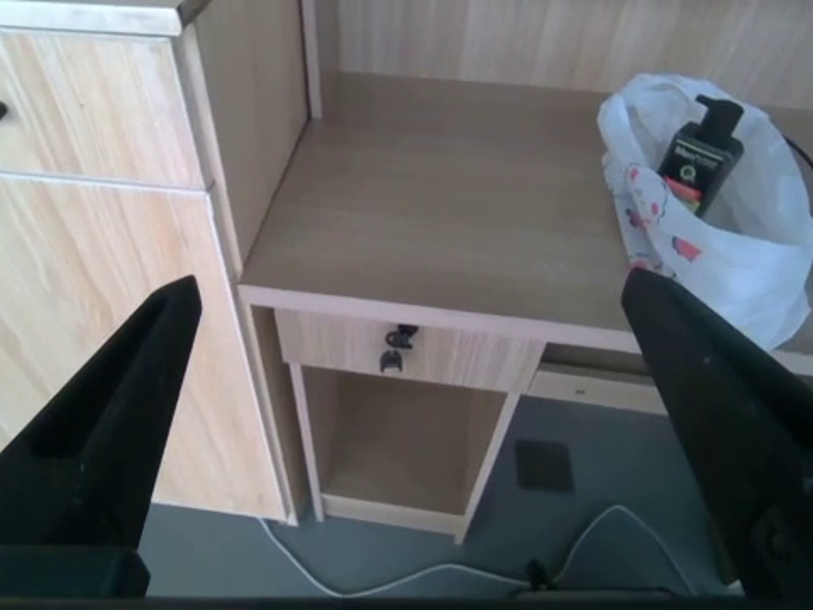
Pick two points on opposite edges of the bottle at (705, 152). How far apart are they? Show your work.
Real span ≈ 5.7 cm
Endpoints: (676, 136), (732, 168)
Span in pixels = √((732 - 676)² + (168 - 136)²) = 64 px
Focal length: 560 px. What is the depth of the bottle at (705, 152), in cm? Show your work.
Depth = focal length · real span / span in pixels = 560 · 5.7 / 64 = 49.9 cm
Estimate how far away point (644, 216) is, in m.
0.472
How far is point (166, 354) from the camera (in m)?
0.110
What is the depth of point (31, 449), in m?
0.082
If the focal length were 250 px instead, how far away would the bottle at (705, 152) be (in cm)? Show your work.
Depth = focal length · real span / span in pixels = 250 · 5.7 / 64 = 22.3 cm
